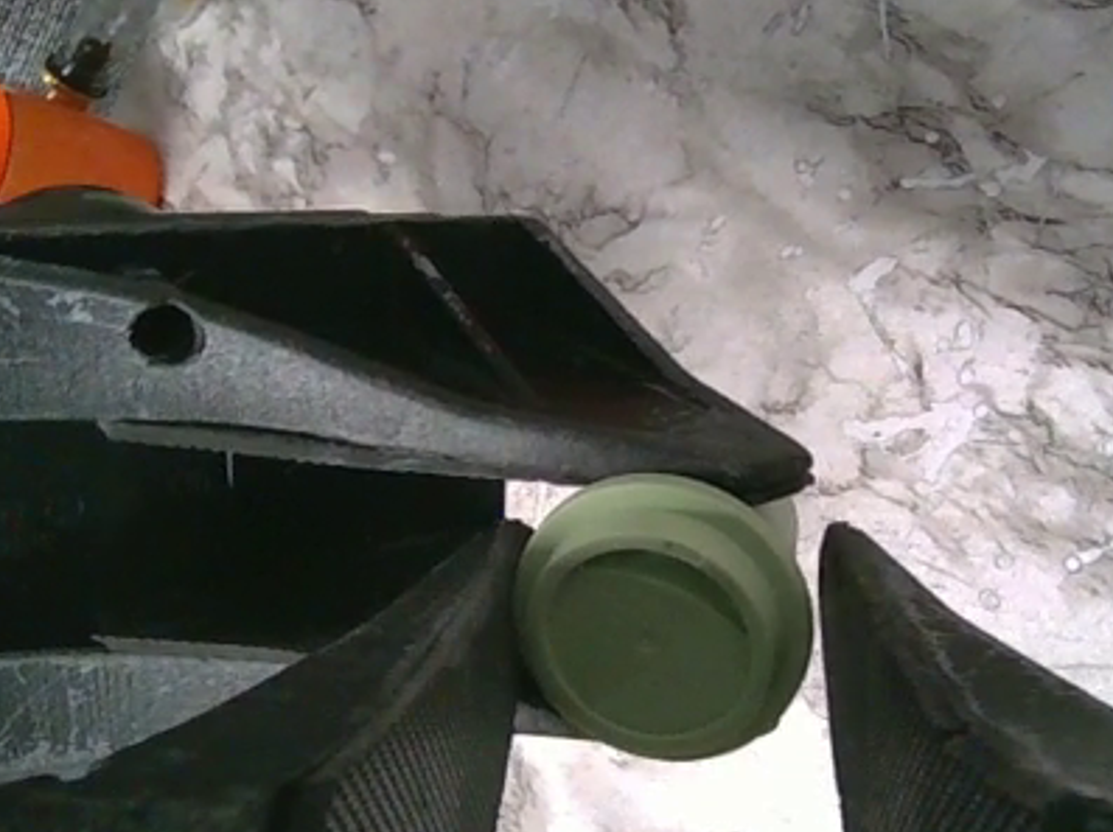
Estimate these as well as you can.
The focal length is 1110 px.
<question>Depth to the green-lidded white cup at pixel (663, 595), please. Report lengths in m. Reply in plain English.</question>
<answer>The range from the camera to the green-lidded white cup at pixel (663, 595) is 0.124m.</answer>
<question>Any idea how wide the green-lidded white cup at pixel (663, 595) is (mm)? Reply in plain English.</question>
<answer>The real width of the green-lidded white cup at pixel (663, 595) is roughly 35mm.</answer>
